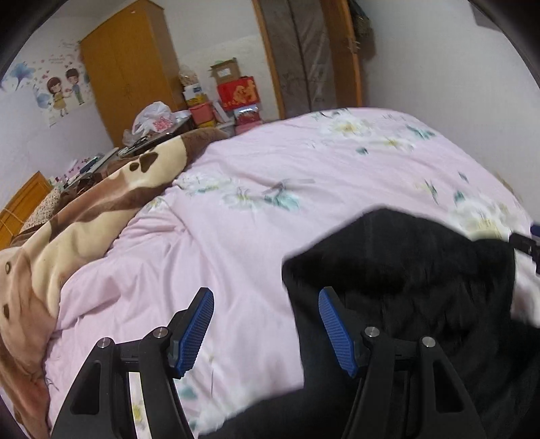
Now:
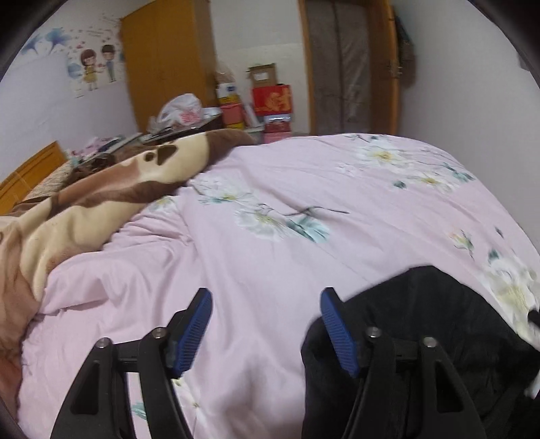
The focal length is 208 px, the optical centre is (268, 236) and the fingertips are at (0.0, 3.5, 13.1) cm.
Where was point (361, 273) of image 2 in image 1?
[329, 225]
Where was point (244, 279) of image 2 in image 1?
[235, 247]
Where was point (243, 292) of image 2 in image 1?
[235, 258]
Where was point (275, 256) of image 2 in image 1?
[257, 224]
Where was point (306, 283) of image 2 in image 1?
[285, 240]
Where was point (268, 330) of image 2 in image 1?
[260, 282]
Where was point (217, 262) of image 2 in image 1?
[211, 240]
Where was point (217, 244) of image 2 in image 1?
[208, 225]
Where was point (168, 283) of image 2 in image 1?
[172, 265]
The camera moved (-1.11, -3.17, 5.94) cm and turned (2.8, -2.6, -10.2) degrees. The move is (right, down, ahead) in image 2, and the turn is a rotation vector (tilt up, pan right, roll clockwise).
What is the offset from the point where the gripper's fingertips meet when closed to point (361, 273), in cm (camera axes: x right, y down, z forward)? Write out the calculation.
In image 1: (329, 225)
Lens distortion: too large to triangulate
Depth ~ 26.0 cm
Right of the camera ~ 12.7 cm
Down from the camera ~ 5.1 cm
From the fingertips = (right, down, depth) - fingertips = (12.7, 5.1, 26.0) - (0.0, 3.5, 13.1) = (12.7, 1.6, 12.9) cm
If I closed now, would that point be between the fingertips? no
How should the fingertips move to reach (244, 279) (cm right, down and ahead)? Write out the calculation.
In image 1: (235, 247)
Lens distortion: small
Without the rotation = (235, 247) rotated by (-2.8, 2.6, 10.2) degrees = (242, 252)
Parallax in y = 252 - 279 = -27 px
Pixels from centre = 252 - 236 = 16 px
Depth = (focal length * move down - pixels from centre * move ahead) / parallax = (208 * (-3.17) - 16 * 5.94) / (-27) = (-659.36 - 95.04) / (-27) = -754.4 / (-27) = 27.9 cm
Right of the camera ~ -3.3 cm
Down from the camera ~ 5.9 cm
From the fingertips = (right, down, depth) - fingertips = (-3.3, 5.9, 27.9) - (0.0, 3.5, 13.1) = (-3.3, 2.4, 14.8) cm
If I closed now, would that point be between the fingertips? no
